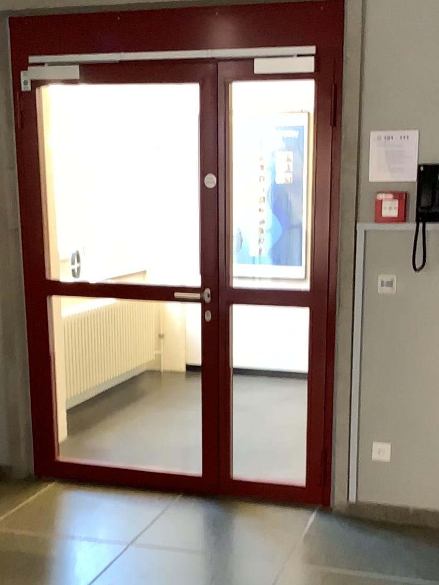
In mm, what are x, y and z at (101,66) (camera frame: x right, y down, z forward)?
(-558, -1074, 4148)

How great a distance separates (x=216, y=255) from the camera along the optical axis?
13.6ft

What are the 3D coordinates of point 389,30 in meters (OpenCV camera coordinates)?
(0.74, -1.13, 3.72)

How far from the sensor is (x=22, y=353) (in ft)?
14.9

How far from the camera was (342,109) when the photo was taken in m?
3.82

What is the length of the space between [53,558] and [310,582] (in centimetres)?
111

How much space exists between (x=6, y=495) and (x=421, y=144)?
269 cm

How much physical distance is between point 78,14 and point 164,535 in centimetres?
250

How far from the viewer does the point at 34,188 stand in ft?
14.5

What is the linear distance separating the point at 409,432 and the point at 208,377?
1.02 m

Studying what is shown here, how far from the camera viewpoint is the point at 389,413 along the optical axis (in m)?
3.92

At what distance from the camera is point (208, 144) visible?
4.07 metres

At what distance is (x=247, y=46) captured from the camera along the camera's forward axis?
3960 mm

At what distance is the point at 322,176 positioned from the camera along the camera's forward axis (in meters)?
3.93

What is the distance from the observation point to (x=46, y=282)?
4.44 m

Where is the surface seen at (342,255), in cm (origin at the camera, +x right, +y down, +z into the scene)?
(57, -17, 391)
